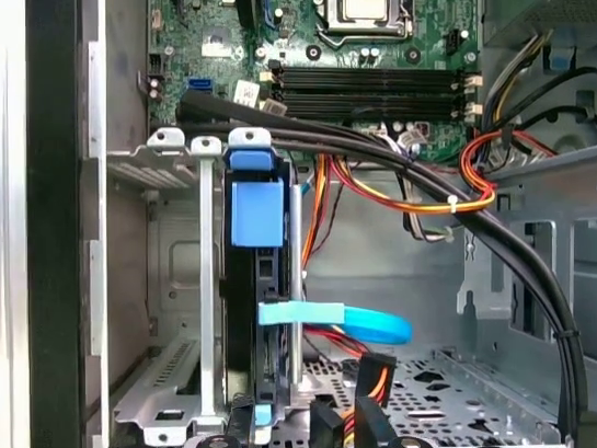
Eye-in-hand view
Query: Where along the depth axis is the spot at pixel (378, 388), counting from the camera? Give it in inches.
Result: about 7.3 inches
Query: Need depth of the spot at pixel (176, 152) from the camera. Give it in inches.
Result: about 7.4 inches
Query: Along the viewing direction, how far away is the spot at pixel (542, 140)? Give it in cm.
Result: about 34.8 centimeters
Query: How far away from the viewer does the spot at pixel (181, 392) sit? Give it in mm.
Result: about 211 millimeters
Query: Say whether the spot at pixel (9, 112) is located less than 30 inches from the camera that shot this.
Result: yes
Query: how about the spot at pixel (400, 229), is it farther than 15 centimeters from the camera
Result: yes
